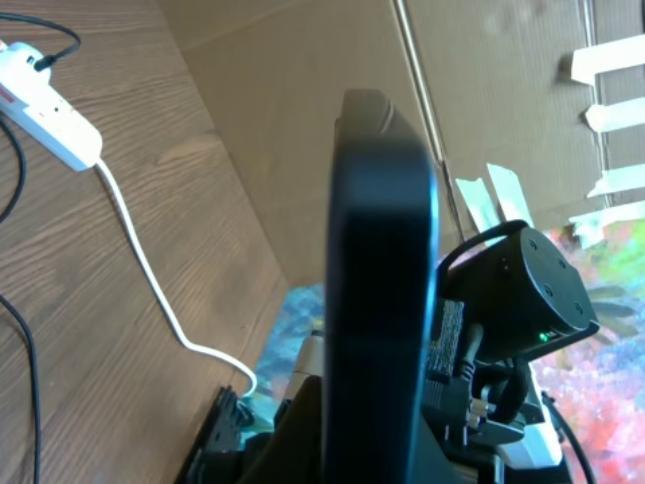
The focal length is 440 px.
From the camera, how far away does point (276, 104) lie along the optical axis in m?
0.910

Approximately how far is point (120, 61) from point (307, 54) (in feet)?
1.118

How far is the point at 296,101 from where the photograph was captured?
2.962ft

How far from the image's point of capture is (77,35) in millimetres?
629

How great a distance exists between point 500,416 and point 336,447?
0.808 ft

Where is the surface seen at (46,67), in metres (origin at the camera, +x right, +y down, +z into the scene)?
(-0.299, -0.188, 0.478)

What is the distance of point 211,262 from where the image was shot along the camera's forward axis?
808 millimetres

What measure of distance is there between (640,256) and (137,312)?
1.025 m

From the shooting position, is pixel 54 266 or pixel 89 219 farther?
pixel 89 219

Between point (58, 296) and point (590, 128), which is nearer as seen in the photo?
point (58, 296)

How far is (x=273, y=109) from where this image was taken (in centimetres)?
91.7

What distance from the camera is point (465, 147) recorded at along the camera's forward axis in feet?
2.937

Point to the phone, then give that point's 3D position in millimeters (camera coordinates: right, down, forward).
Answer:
(383,269), at (7, 3, 52)

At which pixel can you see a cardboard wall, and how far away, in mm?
(307,121), 918 mm

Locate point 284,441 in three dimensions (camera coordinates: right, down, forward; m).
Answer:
(-0.006, 0.029, 0.064)

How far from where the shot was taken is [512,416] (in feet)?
0.877

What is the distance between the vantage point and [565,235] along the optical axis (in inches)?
37.36

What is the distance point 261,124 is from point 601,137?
0.692 m

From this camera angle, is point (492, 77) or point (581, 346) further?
point (581, 346)
